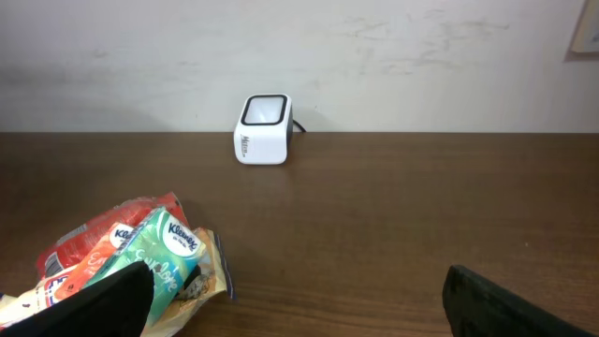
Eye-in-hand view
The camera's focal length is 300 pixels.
Would turning the camera left swing it toward or away from the glossy red plastic snack packet seen at (67,252)? toward
To get the teal pack seen at (163,244) centred in the shot as soon as possible, should the camera turn right or left? left
Coming at the glossy red plastic snack packet seen at (67,252) from the side nearest the gripper: is that from the right or left in the image? right
